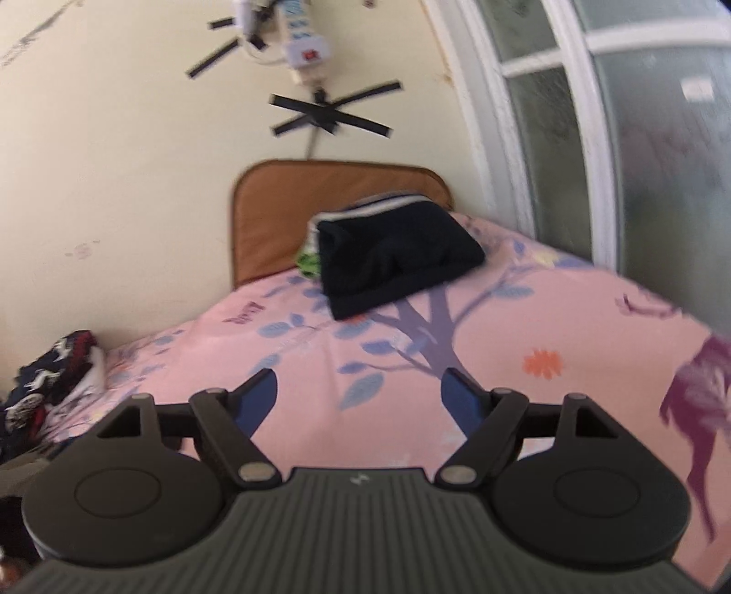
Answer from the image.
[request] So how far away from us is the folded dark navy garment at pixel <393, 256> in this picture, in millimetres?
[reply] It's about 338 mm away.
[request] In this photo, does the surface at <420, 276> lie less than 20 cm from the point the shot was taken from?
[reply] no
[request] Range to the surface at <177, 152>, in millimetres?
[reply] About 431 mm from the camera.
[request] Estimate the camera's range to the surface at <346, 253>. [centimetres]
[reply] It's roughly 35.1 cm from the lens.
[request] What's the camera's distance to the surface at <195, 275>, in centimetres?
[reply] Around 49.5 cm.
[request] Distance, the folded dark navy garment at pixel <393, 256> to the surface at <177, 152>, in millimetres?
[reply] Close to 366 mm.
